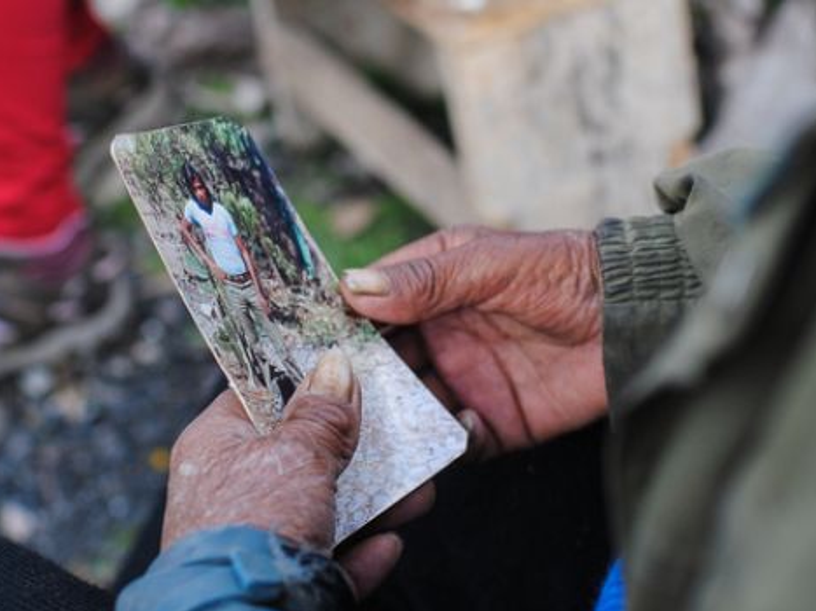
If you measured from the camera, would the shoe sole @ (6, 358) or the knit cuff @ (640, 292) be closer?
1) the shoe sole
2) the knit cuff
2

